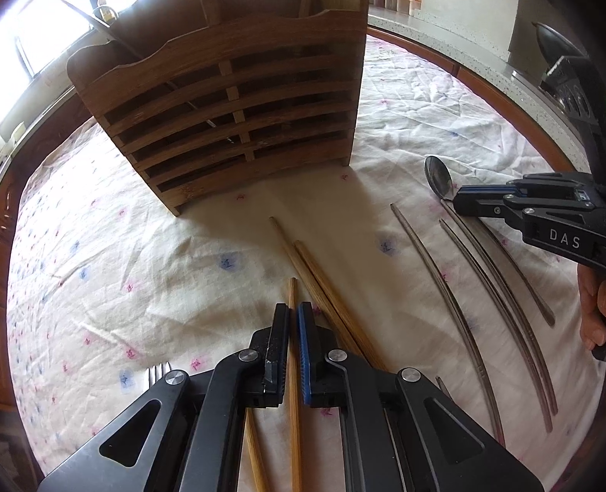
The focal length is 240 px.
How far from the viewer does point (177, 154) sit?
120 millimetres

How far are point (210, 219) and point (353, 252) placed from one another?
96mm

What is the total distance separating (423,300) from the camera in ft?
0.411

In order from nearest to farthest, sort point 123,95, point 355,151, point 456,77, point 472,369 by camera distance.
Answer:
point 123,95, point 472,369, point 355,151, point 456,77

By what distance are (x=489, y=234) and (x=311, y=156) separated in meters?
0.149

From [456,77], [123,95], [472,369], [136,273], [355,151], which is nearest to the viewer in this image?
[123,95]

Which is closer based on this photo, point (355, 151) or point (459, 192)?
point (459, 192)

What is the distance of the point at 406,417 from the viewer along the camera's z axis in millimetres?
50

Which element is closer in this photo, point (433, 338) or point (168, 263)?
point (433, 338)

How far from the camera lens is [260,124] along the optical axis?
121mm

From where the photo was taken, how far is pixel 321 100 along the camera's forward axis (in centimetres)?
12.2

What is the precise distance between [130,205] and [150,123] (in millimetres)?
104

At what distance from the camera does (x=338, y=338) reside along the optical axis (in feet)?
0.392

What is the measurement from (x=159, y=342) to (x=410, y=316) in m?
0.149

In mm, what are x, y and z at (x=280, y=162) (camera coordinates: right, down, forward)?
(-15, -57, 154)

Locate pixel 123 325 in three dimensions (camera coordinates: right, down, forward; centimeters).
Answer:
(-12.0, 5.3, 12.0)

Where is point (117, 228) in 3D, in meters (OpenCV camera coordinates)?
(-0.155, -0.016, 0.155)

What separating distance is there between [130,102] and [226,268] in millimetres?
110

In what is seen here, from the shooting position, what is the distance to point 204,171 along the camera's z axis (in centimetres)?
14.0

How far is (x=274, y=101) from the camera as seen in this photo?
0.113 metres

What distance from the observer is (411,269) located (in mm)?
134

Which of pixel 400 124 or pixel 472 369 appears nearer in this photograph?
pixel 472 369

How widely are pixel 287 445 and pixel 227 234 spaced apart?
0.431 feet
